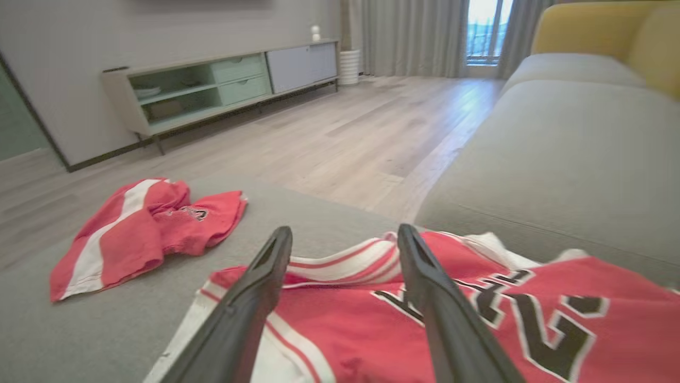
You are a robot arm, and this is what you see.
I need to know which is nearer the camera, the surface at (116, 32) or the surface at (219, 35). surface at (116, 32)
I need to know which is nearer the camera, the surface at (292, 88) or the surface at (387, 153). surface at (387, 153)
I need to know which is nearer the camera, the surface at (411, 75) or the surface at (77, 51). surface at (77, 51)
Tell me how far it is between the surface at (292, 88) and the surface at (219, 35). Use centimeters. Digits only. 68
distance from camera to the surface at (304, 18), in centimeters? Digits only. 264
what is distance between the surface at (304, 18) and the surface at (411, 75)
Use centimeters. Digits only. 147
